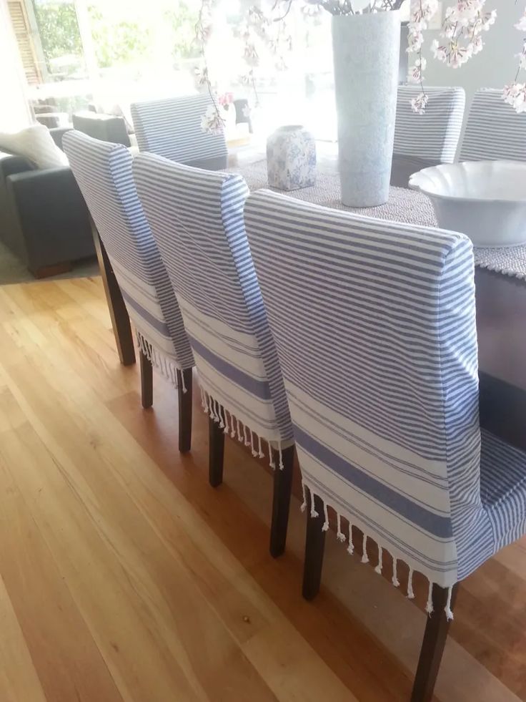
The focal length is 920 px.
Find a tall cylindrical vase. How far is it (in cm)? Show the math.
Location: (365, 102)
Edges: (364, 205), (366, 13)
Span in pixels = √((366 - 364)² + (205 - 13)²) = 192 px
Actual span ≈ 42.0 cm
Depth = focal length · actual span / span in pixels = 920 · 42.0 / 192 = 201.2 cm
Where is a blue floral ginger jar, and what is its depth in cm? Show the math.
Location: (291, 158)
Edges: (291, 124), (291, 189)
Span in pixels = 189 - 124 = 65 px
Actual span ≈ 16.3 cm
Depth = focal length · actual span / span in pixels = 920 · 16.3 / 65 = 230.7 cm
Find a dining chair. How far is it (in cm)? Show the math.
Location: (221, 314)
Edges: (173, 162), (281, 552)
Span in pixels = √((281 - 173)² + (552 - 162)²) = 405 px
Actual span ≈ 82.1 cm
Depth = focal length · actual span / span in pixels = 920 · 82.1 / 405 = 186.5 cm
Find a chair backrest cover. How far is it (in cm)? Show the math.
Location: (379, 373)
Edges: (322, 207), (448, 585)
Span in pixels = √((448 - 322)² + (585 - 207)²) = 398 px
Actual span ≈ 64.2 cm
Depth = focal length · actual span / span in pixels = 920 · 64.2 / 398 = 148.4 cm
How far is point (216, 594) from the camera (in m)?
2.073
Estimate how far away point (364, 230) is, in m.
1.357
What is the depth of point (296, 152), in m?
2.280
